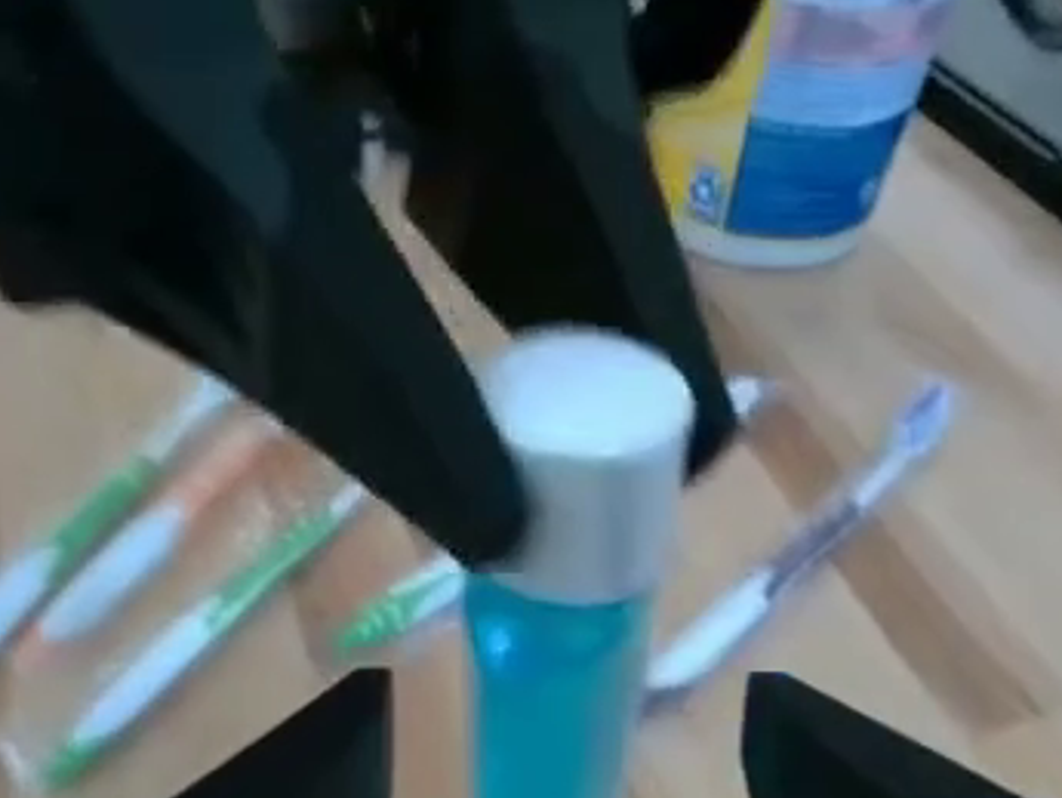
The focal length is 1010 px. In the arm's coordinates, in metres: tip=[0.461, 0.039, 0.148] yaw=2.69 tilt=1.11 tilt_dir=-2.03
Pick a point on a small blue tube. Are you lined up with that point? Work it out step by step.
Small blue tube: pixel (564, 667)
Where the gripper would land, going straight down: (562, 780)
Error right in the image ≈ -0.001 m
Error up in the image ≈ 0.005 m
Image right, in the arm's axes = (cos(yaw), sin(yaw)) = (cos(2.69), sin(2.69)) = (-0.900, 0.436)
Image up, in the arm's axes = (-sin(yaw), cos(yaw)) = (-0.436, -0.900)
Move = error right × image right + error up × image up = -0.001 × (-0.900, 0.436) + 0.005 × (-0.436, -0.900) = (-0.001, -0.005) m
Target = tip + move = (0.461, 0.039) + (-0.001, -0.005) = (0.460, 0.034) m
Distance to move = √((-0.001)² + (-0.005)²) = 0.005 m
Lined up (within 0.02 m)? 0.005 < 0.02, so yes
